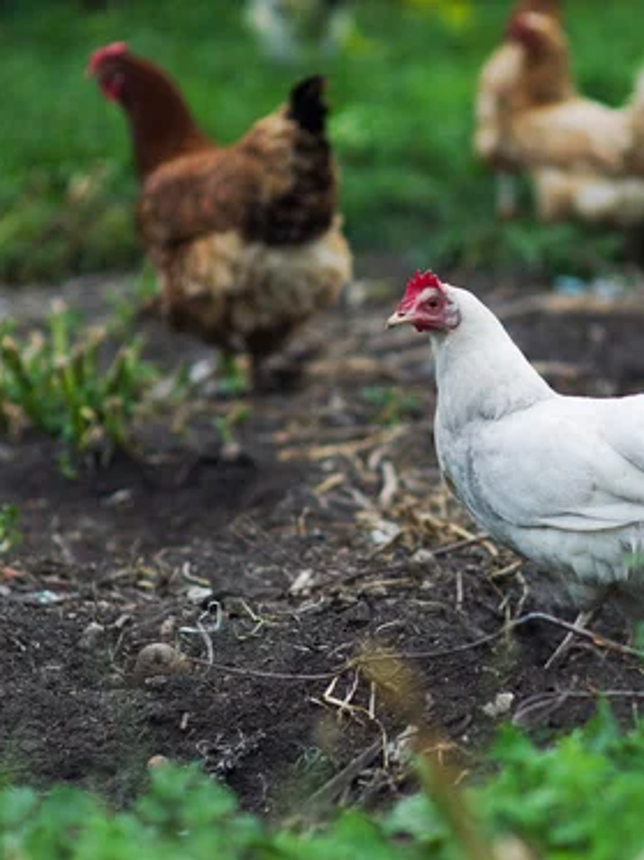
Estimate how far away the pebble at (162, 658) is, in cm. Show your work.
Edge pixels: (132, 667), (184, 659)
True size ~ 13.5 cm
Size in the image = sqrt((184 - 132)**2 + (667 - 659)**2) = 53 px
Focal length ~ 1430 px
Distance from the camera = focal length * true size / size in the image = 1430 * 13.5 / 53 = 364.2 cm
